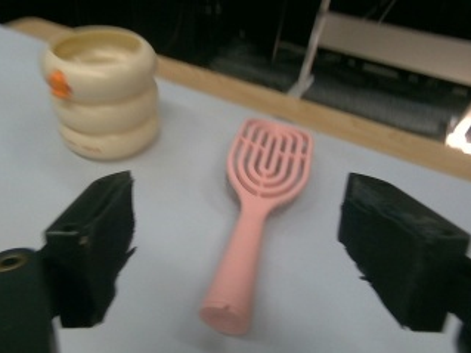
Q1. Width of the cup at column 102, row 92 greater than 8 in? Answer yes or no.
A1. No

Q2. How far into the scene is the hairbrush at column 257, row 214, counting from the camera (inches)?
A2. 10.0 in

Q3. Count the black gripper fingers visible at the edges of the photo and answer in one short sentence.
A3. There are two black gripper fingers.

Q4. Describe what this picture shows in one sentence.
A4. A pink hairbrush lies on a pale tabletop between two black gripper fingers, with a cream, ringed cup-like container behind it to the left.

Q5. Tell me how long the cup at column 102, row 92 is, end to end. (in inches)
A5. 5.1 in

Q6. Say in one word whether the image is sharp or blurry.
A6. Blurry

